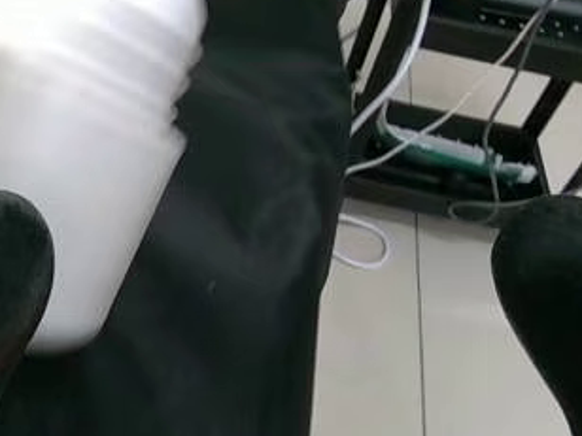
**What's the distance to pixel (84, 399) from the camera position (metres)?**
0.128 metres or so.

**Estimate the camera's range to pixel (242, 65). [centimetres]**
About 21.5 centimetres.

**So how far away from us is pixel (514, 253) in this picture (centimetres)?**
9.7 centimetres.

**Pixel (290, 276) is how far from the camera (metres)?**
About 0.159 metres.

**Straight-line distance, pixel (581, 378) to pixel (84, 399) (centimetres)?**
~7.8 centimetres

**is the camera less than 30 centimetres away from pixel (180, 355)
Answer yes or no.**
Yes.

